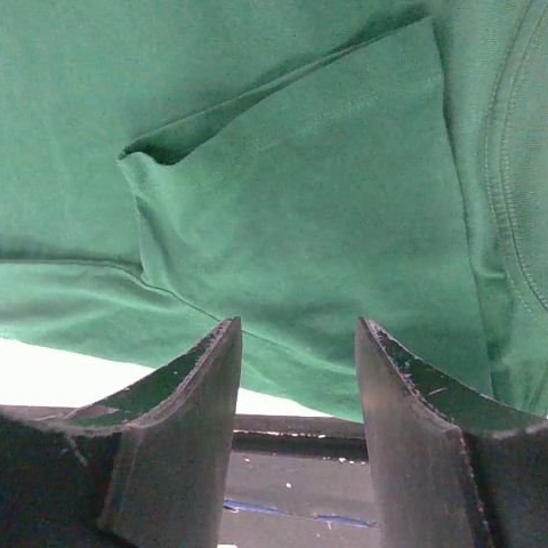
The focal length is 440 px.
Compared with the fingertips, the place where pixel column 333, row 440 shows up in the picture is lower.
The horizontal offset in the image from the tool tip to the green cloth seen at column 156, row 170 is 8.1 cm left.
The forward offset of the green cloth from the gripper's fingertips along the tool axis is 11.4 cm.
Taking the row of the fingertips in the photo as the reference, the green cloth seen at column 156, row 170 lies above it.
